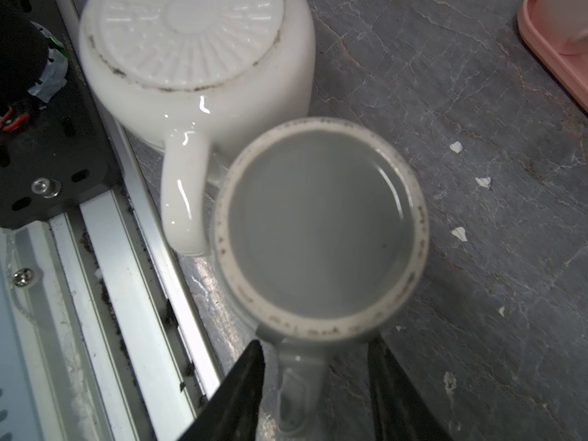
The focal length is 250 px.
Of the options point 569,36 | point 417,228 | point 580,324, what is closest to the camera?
point 417,228

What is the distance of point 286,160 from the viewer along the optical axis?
6.5 cm

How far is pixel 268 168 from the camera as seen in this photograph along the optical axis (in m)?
0.065

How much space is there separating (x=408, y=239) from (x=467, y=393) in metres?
0.140

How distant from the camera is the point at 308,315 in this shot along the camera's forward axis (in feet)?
0.184

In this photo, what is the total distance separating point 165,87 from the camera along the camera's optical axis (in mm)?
88

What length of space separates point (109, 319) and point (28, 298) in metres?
0.044

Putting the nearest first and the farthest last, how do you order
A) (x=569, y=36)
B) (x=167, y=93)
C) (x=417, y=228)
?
(x=417, y=228)
(x=167, y=93)
(x=569, y=36)

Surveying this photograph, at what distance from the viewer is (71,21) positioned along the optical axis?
0.676 feet

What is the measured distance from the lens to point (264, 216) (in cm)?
6.3

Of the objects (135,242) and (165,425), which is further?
(135,242)

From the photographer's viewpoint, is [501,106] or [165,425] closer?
[165,425]

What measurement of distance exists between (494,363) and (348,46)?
23.0 cm

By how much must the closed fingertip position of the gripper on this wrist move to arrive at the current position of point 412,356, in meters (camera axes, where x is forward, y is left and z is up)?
(0.048, -0.063, -0.028)

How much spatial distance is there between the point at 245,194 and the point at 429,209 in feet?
0.470

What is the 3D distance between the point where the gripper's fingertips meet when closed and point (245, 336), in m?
0.069

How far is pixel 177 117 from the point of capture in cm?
8.8

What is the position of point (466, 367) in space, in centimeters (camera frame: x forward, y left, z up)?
(14.1, -10.2, -8.1)

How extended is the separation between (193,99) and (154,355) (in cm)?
13.6

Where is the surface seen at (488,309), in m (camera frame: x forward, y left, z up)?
(0.146, -0.121, -0.052)

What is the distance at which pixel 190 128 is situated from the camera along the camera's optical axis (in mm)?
90

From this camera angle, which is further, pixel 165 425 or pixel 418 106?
pixel 418 106

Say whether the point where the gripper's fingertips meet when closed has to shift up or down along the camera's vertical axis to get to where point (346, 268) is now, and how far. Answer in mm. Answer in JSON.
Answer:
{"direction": "up", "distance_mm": 37}

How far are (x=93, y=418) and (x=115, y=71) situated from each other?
0.162 m

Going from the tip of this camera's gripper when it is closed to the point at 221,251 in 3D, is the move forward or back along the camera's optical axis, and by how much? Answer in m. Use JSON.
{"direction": "back", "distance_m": 0.035}

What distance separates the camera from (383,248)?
0.193ft

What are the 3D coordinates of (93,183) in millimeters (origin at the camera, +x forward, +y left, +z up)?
(165, 124, 22)
